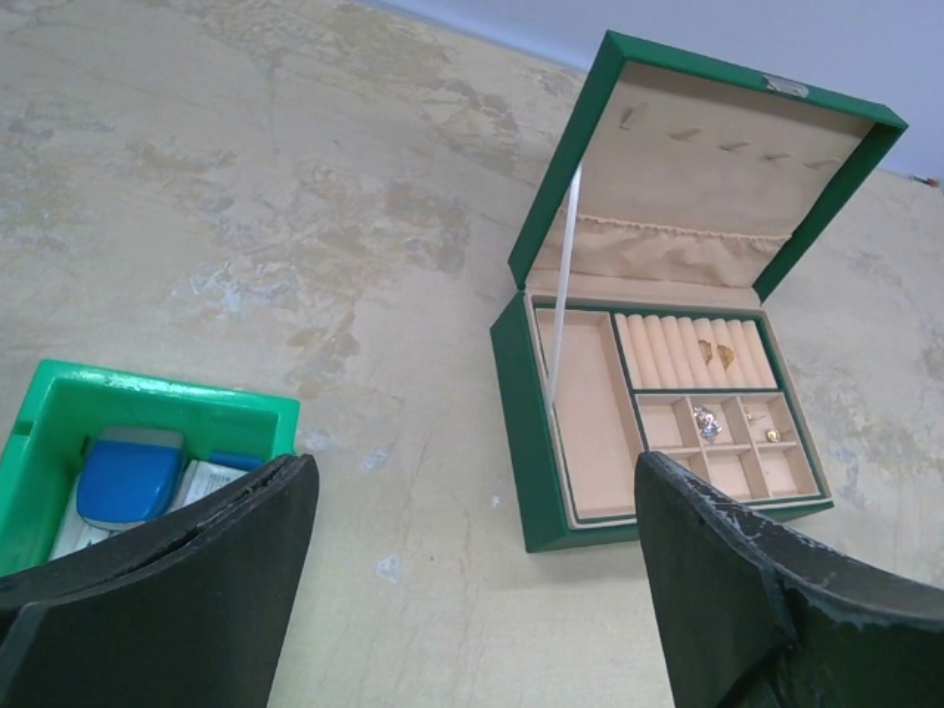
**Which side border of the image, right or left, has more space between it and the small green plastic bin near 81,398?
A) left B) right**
B) right

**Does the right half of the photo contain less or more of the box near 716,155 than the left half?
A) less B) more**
B) more

